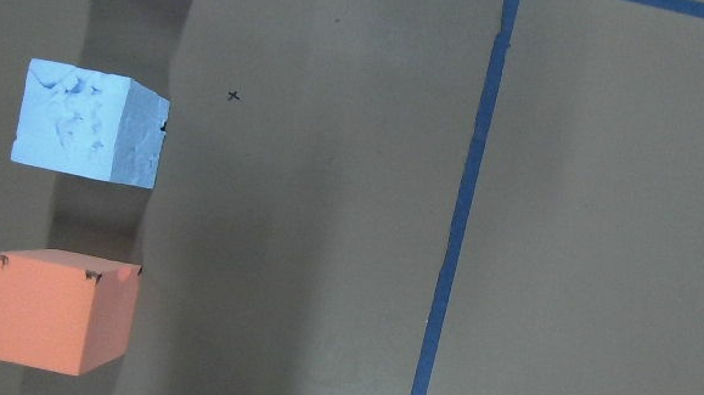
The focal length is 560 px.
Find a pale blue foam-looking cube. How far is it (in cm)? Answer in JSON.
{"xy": [89, 123], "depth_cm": 31.6}
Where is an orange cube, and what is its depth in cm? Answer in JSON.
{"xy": [56, 310], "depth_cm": 31.2}
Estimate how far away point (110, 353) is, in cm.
34.9
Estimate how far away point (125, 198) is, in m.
0.374
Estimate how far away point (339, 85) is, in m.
0.372
